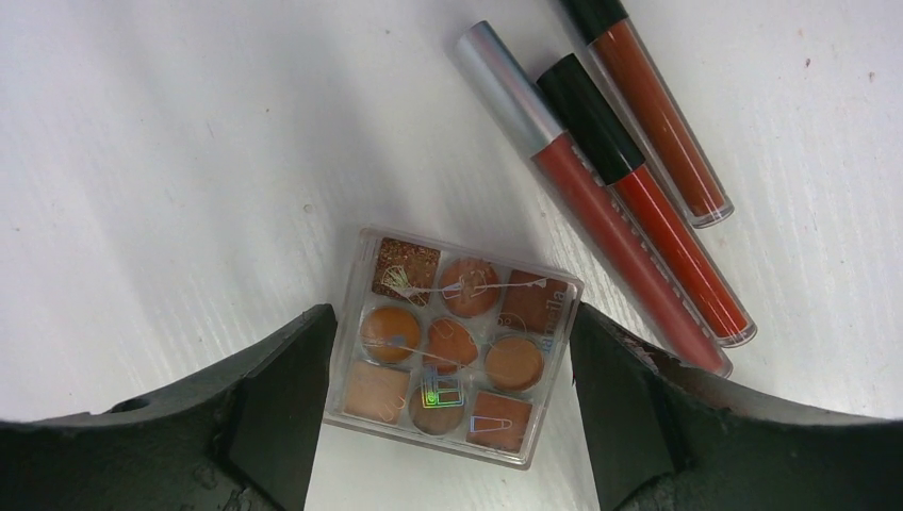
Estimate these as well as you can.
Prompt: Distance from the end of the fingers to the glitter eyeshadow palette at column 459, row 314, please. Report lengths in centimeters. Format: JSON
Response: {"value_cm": 0.4}

